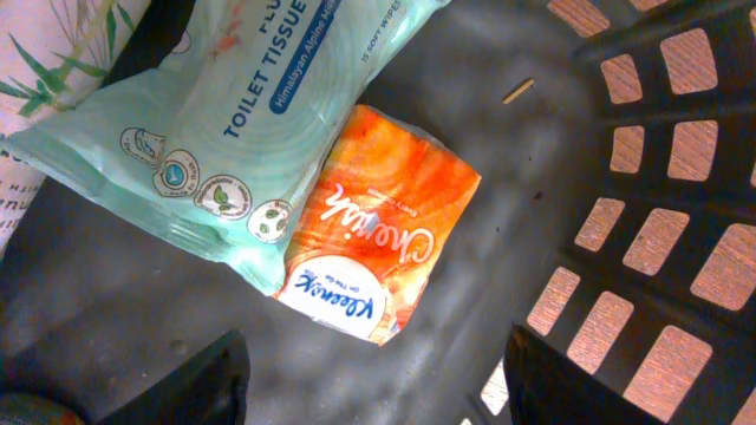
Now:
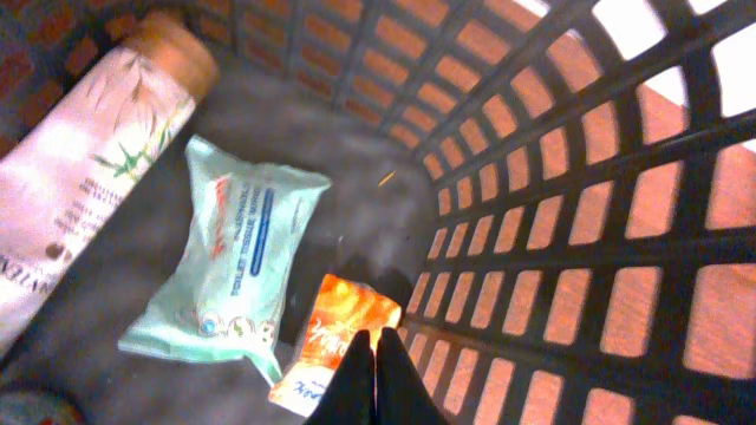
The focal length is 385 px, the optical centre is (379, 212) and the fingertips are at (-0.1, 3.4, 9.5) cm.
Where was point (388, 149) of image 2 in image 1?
[532, 34]
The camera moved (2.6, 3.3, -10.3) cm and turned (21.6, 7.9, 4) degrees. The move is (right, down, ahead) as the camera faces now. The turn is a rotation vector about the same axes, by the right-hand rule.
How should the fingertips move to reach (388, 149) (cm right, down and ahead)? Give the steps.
Match in image 1: (532, 34)
Lens distortion: small
Without the rotation = (532, 34) rotated by (-21.6, -7.9, -4) degrees = (456, 187)
Shift in x = 456 - 388 = 68 px
Pixels from centre = 456 - 379 = 77 px
Depth = (focal length × move right - pixels from centre × move ahead) / shift = (385 × 2.6 - 77 × (-10.3)) / 68 = (1001 - (-793.1)) / 68 = 1794.1 / 68 = 26.4 cm
Right of the camera = (x - centre x) × depth / focal length = (388 - 379) × 26.4 / 385 = 0.6 cm
Down from the camera = (y - centre y) × depth / focal length = (149 - 212) × 26.4 / 385 = -4.3 cm
Offset = (right, down, depth) - fingertips = (0.6, -4.3, 26.4) - (-0.1, 3.4, 9.5) = (0.7, -7.7, 16.9) cm
Between the fingers? no
